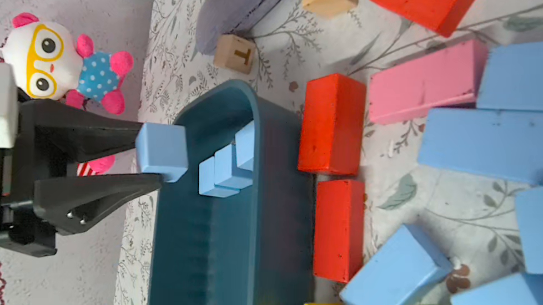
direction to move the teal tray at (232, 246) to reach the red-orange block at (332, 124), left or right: right
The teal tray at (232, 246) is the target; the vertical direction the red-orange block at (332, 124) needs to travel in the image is down.
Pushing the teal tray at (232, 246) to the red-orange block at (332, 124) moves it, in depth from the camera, closer
